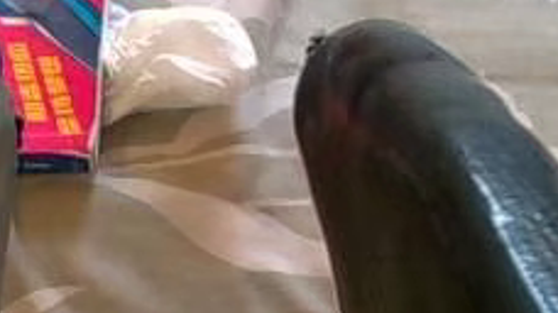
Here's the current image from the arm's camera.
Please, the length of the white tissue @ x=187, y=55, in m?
0.043m

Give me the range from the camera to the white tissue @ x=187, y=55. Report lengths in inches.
11.1in

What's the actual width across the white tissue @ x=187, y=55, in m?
0.029m

